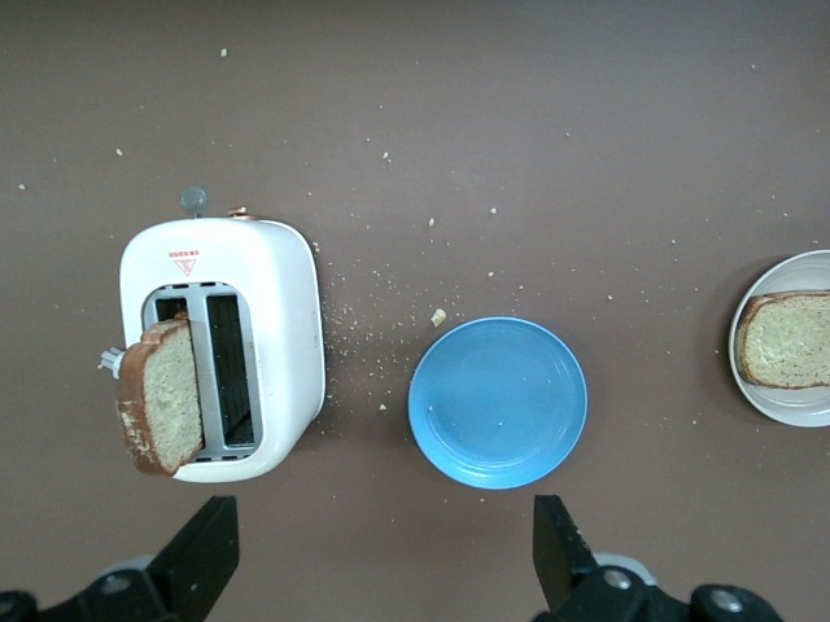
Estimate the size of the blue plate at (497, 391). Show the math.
Real span ≈ 19.8 cm
Edge pixels: (409, 403), (586, 403)
Span in pixels = 586 − 409 = 177 px
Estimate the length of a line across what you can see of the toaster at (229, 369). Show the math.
Real span ≈ 21.6 cm
Edge pixels: (208, 218), (245, 479)
Span in pixels = √((245 − 208)² + (479 − 218)²) = 264 px
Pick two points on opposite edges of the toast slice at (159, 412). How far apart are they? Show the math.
Real span ≈ 10.8 cm
Edge pixels: (149, 328), (167, 476)
Span in pixels = √((167 − 149)² + (476 − 328)²) = 149 px
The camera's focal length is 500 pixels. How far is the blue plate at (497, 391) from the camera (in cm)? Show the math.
Depth = focal length × real span ÷ span in pixels = 500 × 19.8 ÷ 177 = 55.9 cm
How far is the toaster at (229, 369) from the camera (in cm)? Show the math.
Depth = focal length × real span ÷ span in pixels = 500 × 21.6 ÷ 264 = 40.9 cm
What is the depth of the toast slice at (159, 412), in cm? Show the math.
Depth = focal length × real span ÷ span in pixels = 500 × 10.8 ÷ 149 = 36.2 cm
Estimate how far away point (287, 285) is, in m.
0.435
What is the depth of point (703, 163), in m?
0.541
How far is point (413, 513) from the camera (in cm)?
59.9
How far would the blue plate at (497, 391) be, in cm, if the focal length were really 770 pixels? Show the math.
Depth = focal length × real span ÷ span in pixels = 770 × 19.8 ÷ 177 = 86.1 cm
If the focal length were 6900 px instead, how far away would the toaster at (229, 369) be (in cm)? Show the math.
Depth = focal length × real span ÷ span in pixels = 6900 × 21.6 ÷ 264 = 564.5 cm
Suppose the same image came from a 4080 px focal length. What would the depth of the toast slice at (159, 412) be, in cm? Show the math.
Depth = focal length × real span ÷ span in pixels = 4080 × 10.8 ÷ 149 = 295.7 cm
